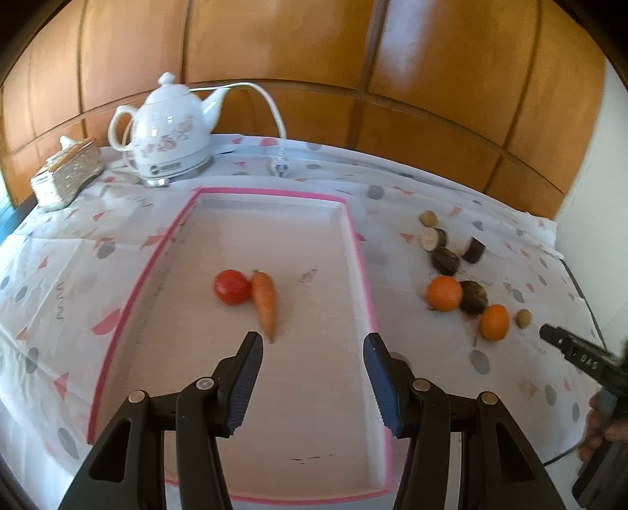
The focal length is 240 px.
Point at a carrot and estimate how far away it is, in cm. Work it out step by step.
Position in the image: (265, 300)
Edges: (263, 272), (266, 338)
Apparent span = sqrt((266 - 263)^2 + (338 - 272)^2) = 66 px
Actual span ≈ 5.3 cm
Distance from the camera = focal length * actual span / apparent span = 240 * 5.3 / 66 = 19.3 cm
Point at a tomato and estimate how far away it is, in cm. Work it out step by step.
Position in the image: (232, 286)
Edges: (232, 269), (232, 305)
Apparent span = 305 - 269 = 36 px
Actual span ≈ 2.9 cm
Distance from the camera = focal length * actual span / apparent span = 240 * 2.9 / 36 = 19.3 cm
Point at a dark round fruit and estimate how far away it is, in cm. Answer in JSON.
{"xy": [474, 297], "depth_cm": 22.4}
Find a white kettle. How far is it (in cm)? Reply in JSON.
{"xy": [171, 137], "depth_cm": 28.2}
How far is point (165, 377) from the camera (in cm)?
14.0
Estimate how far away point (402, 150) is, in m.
0.453
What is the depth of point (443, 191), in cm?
45.1
